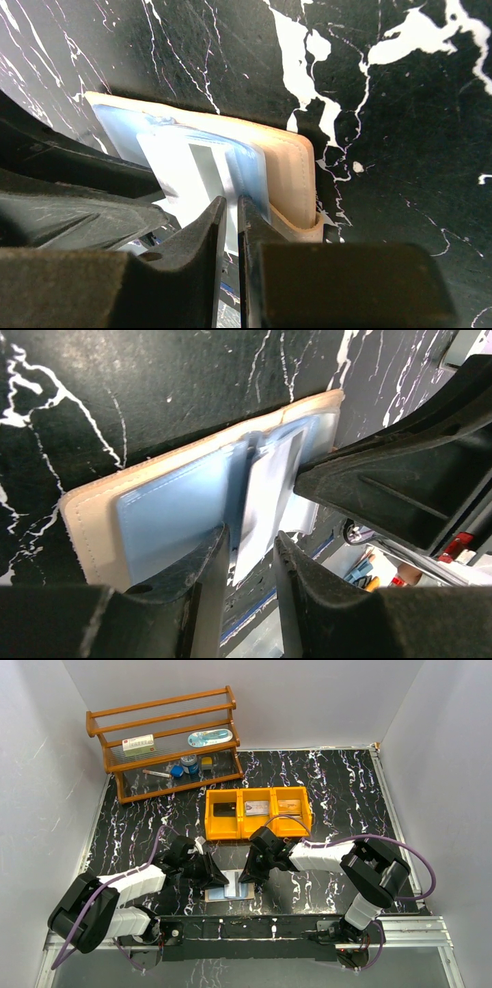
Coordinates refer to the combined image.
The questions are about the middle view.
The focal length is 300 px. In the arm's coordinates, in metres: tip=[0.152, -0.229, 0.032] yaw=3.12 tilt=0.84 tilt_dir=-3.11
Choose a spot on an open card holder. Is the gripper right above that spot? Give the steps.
Open card holder: pixel (165, 514)
Spot straight below the gripper: (246, 529)
Error right in the picture ≈ -0.034 m
Error up in the picture ≈ 0.034 m
Picture right, in the arm's axes = (cos(yaw), sin(yaw)) = (cos(3.12), sin(3.12)) = (-1.000, 0.022)
Picture up, in the arm's axes = (-sin(yaw), cos(yaw)) = (-0.022, -1.000)
Move = error right * picture right + error up * picture up = -0.034 * (-1.000, 0.022) + 0.034 * (-0.022, -1.000) = (0.033, -0.035) m
New position = tip + move = (0.152, -0.229) + (0.033, -0.035) = (0.185, -0.264) m
Length of the move = sqrt(0.033^2 + (-0.035)^2) = 0.048 m
Lined up (within 0.02 m)? 0.048 >= 0.02, so no
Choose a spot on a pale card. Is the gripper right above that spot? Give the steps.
Pale card: pixel (270, 477)
Spot straight below the gripper: (246, 529)
Error right in the picture ≈ 0.021 m
Error up in the picture ≈ 0.021 m
Picture right, in the arm's axes = (cos(yaw), sin(yaw)) = (cos(3.12), sin(3.12)) = (-1.000, 0.022)
Picture up, in the arm's axes = (-sin(yaw), cos(yaw)) = (-0.022, -1.000)
Move = error right * picture right + error up * picture up = 0.021 * (-1.000, 0.022) + 0.021 * (-0.022, -1.000) = (-0.021, -0.021) m
New position = tip + move = (0.152, -0.229) + (-0.021, -0.021) = (0.131, -0.250) m
Length of the move = sqrt((-0.021)^2 + (-0.021)^2) = 0.030 m
Lined up (within 0.02 m)? 0.030 >= 0.02, so no
